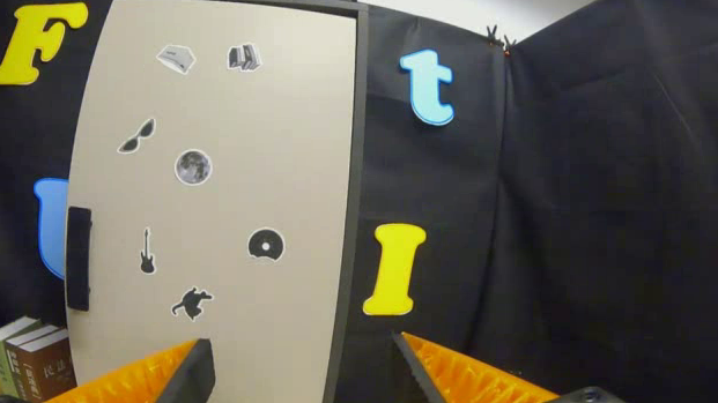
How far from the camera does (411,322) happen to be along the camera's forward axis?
4.364 ft

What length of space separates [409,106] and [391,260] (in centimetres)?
62.5

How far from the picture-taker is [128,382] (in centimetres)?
9.6

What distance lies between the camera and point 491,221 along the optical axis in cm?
109.9

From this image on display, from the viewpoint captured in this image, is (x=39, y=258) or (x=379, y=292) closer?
(x=39, y=258)

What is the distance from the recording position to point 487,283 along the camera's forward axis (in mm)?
1054

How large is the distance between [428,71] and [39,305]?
159.7 cm

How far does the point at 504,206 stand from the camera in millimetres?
1054

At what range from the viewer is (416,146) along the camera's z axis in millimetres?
1331

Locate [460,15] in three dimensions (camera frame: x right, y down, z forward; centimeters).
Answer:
(57.6, -107.2, 167.1)

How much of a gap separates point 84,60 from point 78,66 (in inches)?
1.09

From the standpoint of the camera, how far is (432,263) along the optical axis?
134.1 centimetres

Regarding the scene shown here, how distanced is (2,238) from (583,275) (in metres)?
1.464

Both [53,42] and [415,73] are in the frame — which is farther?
[415,73]

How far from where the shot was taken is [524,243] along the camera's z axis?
37.09 inches

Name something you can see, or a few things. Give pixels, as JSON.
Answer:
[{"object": "door", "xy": [217, 292]}]

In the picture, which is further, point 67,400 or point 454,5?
point 454,5

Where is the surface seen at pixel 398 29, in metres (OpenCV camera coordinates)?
(0.180, -0.758, 1.317)
